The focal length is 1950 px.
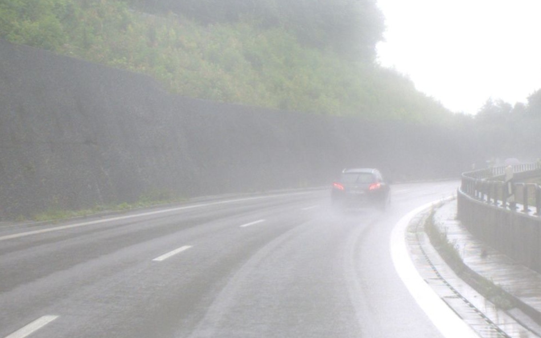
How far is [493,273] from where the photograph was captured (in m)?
26.2

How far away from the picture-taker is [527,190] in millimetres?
29504

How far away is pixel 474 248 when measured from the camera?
31.6m

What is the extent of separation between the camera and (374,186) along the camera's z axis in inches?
2457

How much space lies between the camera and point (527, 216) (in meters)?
29.7

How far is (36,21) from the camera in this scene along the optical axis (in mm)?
67862
